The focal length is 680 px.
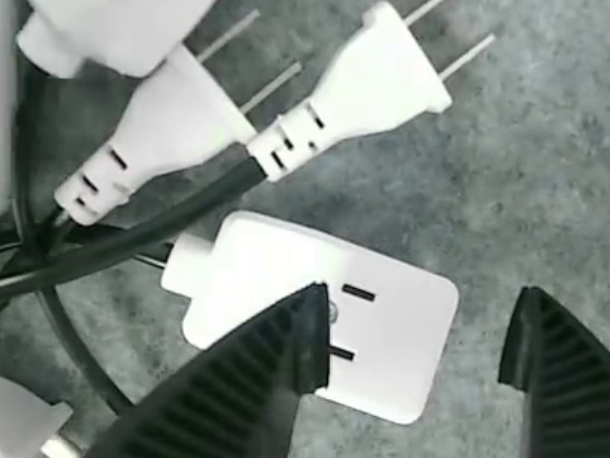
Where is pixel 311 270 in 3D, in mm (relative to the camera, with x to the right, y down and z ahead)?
(1, 8, 137)

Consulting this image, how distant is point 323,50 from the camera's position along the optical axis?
0.142m

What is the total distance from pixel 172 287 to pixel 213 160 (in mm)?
28

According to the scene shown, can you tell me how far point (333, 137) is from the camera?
0.134m

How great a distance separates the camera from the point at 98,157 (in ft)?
0.451

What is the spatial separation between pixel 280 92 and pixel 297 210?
0.026m

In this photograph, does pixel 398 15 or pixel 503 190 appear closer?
pixel 398 15

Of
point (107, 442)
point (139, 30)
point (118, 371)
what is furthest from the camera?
point (118, 371)

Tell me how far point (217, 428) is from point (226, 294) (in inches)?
1.84

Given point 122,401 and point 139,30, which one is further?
point 122,401

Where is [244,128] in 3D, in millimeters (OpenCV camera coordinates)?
(-12, -20, 134)

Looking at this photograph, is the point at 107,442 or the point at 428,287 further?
the point at 428,287

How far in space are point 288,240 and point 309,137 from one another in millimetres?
21

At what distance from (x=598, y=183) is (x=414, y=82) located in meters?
0.051

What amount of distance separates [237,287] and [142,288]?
0.099 feet

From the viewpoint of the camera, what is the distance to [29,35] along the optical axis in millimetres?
124

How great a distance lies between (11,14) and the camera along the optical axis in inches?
5.05

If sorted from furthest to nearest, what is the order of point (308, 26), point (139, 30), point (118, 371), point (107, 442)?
1. point (118, 371)
2. point (308, 26)
3. point (139, 30)
4. point (107, 442)

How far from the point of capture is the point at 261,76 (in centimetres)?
14.4

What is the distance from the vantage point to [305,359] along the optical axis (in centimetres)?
11.2

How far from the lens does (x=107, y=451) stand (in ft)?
0.291

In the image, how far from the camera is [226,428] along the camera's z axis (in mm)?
93

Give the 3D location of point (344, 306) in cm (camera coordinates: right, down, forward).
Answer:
(0.8, 1.6, 13.7)
